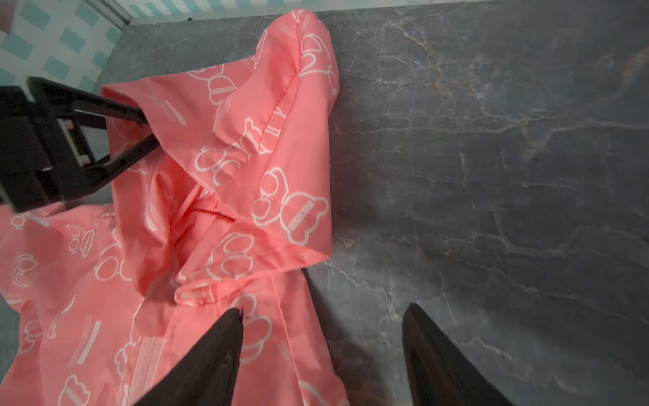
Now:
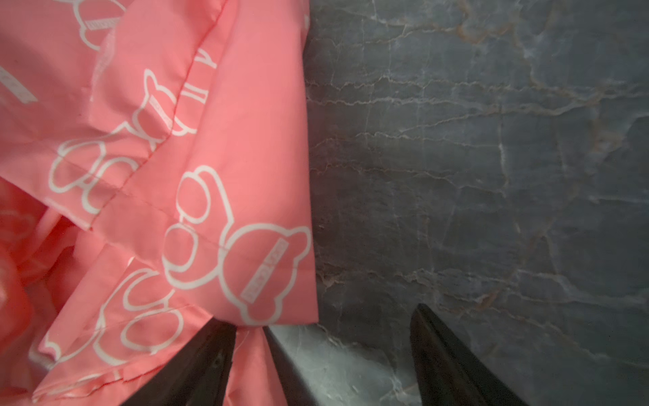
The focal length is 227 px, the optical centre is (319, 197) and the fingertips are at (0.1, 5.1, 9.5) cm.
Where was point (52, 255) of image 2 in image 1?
[182, 229]
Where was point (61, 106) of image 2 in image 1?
[200, 129]
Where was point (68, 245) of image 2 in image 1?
[191, 223]
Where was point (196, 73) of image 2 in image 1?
[273, 120]
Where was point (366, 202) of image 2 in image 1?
[373, 192]
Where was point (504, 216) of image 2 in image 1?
[464, 198]
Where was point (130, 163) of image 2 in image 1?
[237, 163]
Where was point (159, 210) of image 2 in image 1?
[250, 192]
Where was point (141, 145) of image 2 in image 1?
[243, 155]
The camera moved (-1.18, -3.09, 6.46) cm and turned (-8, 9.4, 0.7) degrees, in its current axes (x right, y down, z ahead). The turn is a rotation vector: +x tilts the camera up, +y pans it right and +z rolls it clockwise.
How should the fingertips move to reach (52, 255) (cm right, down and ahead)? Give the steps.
In image 1: (182, 229)
Lens distortion: small
With the camera's turn undone = (182, 229) rotated by (8, -9.4, -0.7) degrees = (127, 201)
Disparity in x = 127 - 52 = 75 px
Pixels from centre = 127 - 319 = -192 px
Depth = (focal length * move right - pixels from centre * move ahead) / disparity = (227 * (-1.18) - (-192) * 6.46) / 75 = (-267.86 - (-1240.32)) / 75 = 972.46 / 75 = 13.0 cm
Right of the camera: about -15.3 cm
Down from the camera: about 3.1 cm
From the fingertips = (right, down, depth) - fingertips = (-15.3, 3.1, 13.0) - (0.1, 5.1, 9.5) = (-15.4, -2.0, 3.5) cm
Between the fingers? no
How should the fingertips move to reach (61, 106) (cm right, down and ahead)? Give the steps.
In image 1: (200, 129)
Lens distortion: small
With the camera's turn undone = (200, 129) rotated by (8, -9.4, -0.7) degrees = (137, 84)
Disparity in x = 137 - 61 = 76 px
Pixels from centre = 137 - 319 = -182 px
Depth = (focal length * move right - pixels from centre * move ahead) / disparity = (227 * (-1.18) - (-182) * 6.46) / 76 = (-267.86 - (-1175.72)) / 76 = 907.86 / 76 = 11.9 cm
Right of the camera: about -13.6 cm
Down from the camera: about -4.5 cm
From the fingertips = (right, down, depth) - fingertips = (-13.6, -4.5, 11.9) - (0.1, 5.1, 9.5) = (-13.7, -9.6, 2.4) cm
Between the fingers? no
